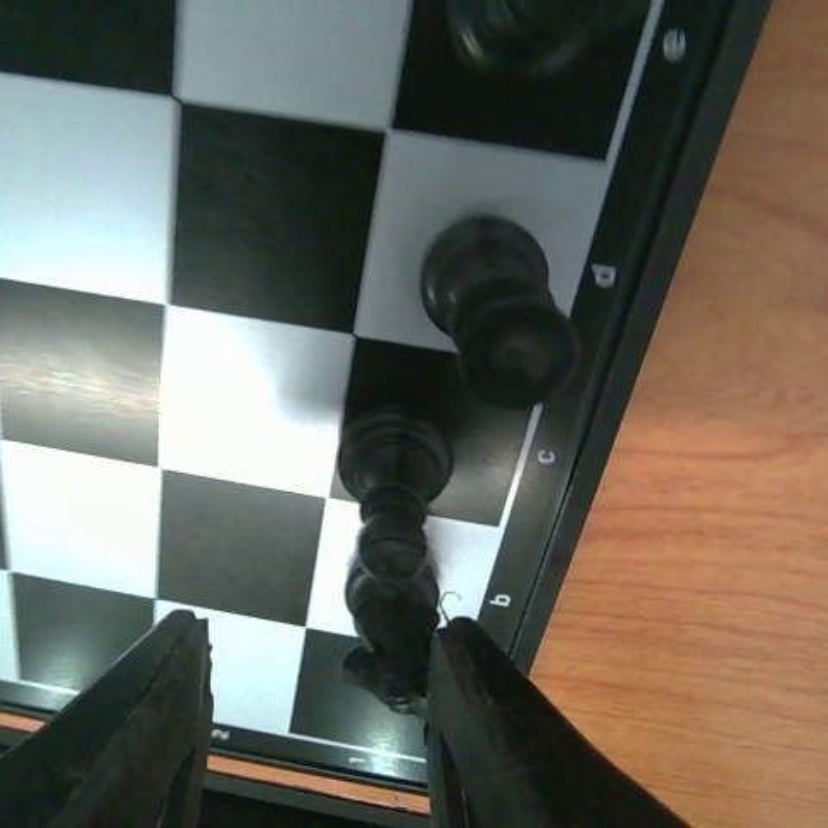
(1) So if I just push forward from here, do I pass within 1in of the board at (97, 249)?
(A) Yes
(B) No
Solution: (B) No
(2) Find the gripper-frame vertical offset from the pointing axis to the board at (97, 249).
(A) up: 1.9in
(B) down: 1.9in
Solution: (A) up: 1.9in
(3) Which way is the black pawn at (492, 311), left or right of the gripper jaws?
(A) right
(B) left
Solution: (A) right
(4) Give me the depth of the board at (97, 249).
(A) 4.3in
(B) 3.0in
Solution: (A) 4.3in
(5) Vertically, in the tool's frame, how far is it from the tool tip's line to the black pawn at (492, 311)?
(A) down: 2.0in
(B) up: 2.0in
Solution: (B) up: 2.0in
